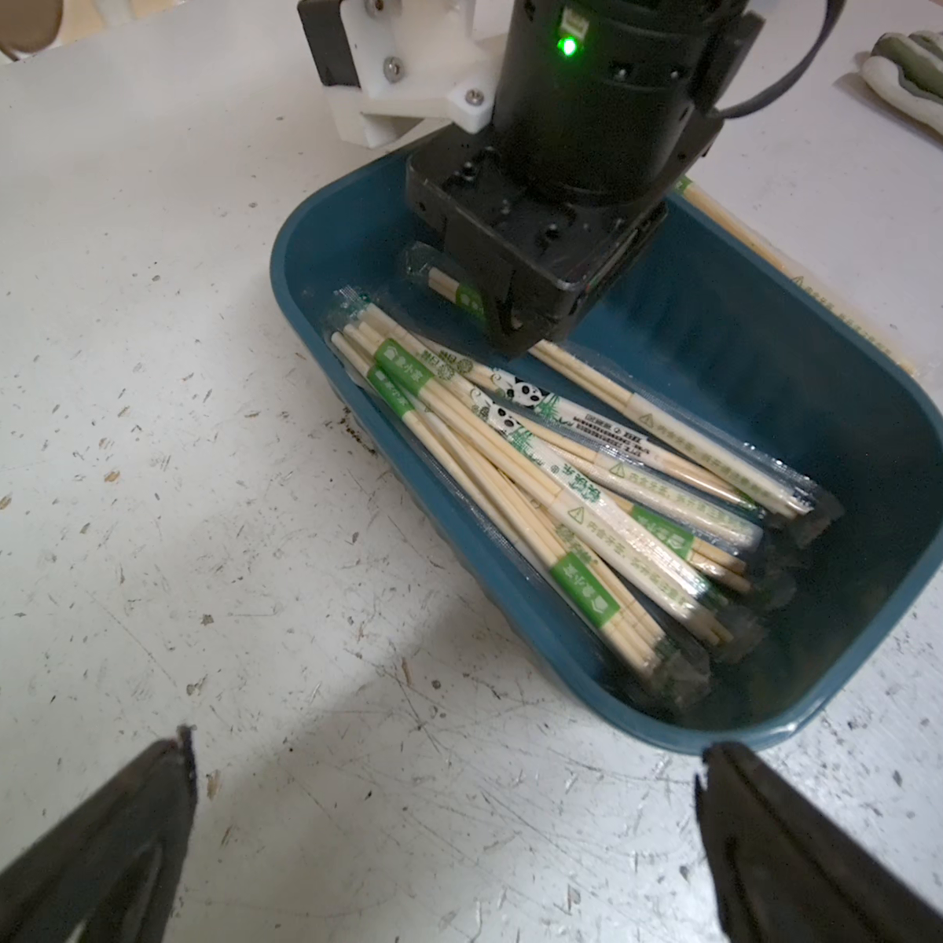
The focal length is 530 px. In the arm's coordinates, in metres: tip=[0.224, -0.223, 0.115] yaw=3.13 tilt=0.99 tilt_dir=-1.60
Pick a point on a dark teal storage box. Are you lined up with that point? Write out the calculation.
Dark teal storage box: pixel (721, 335)
Spot straight below the gripper: (442, 777)
Error right in the image ≈ 0.127 m
Error up in the image ≈ 0.166 m
Image right, in the arm's axes = (cos(yaw), sin(yaw)) = (cos(3.13), sin(3.13)) = (-1.000, 0.012)
Image up, in the arm's axes = (-sin(yaw), cos(yaw)) = (-0.012, -1.000)
Move = error right × image right + error up × image up = 0.127 × (-1.000, 0.012) + 0.166 × (-0.012, -1.000) = (-0.129, -0.164) m
New position = tip + move = (0.224, -0.223) + (-0.129, -0.164) = (0.095, -0.387) m
Length of the move = √((-0.129)² + (-0.164)²) = 0.209 m
Lined up (within 0.02 m)? 0.209 ≥ 0.02, so no
